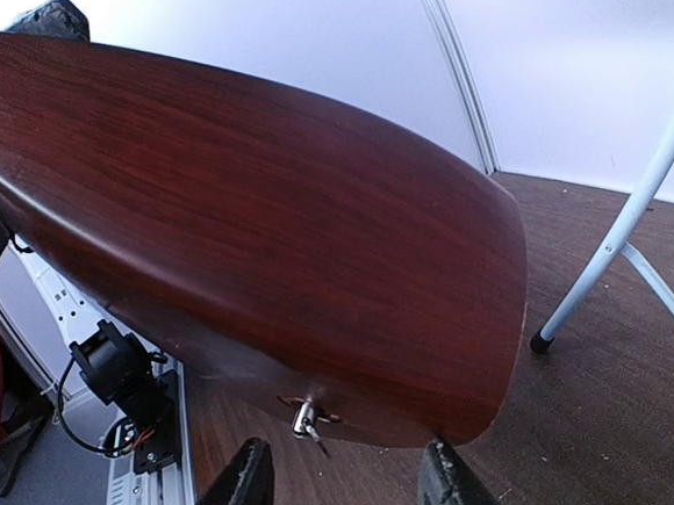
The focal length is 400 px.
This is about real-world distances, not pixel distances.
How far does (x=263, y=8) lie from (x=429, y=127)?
15.40 inches

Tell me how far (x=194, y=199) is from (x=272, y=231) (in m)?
0.018

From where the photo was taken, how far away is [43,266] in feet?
1.299

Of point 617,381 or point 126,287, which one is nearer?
point 126,287

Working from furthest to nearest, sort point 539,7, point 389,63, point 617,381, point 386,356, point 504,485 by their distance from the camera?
point 389,63 → point 539,7 → point 617,381 → point 504,485 → point 386,356

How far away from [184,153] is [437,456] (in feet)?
0.295

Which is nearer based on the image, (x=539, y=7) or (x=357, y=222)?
(x=357, y=222)

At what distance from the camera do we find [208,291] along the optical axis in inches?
2.90

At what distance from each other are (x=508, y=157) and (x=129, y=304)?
806 millimetres

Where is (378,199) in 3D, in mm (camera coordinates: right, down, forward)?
(9, -12, 90)

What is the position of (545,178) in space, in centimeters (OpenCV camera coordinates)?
(38.8, -13.7, 65.5)

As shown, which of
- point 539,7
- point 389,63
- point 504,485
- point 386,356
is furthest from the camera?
point 389,63

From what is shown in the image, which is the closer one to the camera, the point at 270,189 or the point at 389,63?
the point at 270,189

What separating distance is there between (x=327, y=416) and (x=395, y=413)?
0.030m

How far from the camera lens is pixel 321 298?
3.05 inches

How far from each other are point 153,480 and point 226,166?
444mm

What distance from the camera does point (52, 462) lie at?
1.469ft

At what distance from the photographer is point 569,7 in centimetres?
43.9

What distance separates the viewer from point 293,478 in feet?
1.068

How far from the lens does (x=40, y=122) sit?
0.079 meters

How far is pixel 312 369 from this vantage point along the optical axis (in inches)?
3.03

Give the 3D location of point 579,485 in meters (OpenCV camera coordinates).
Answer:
(0.173, 0.168, 0.211)

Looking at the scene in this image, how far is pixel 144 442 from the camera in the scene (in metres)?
0.425
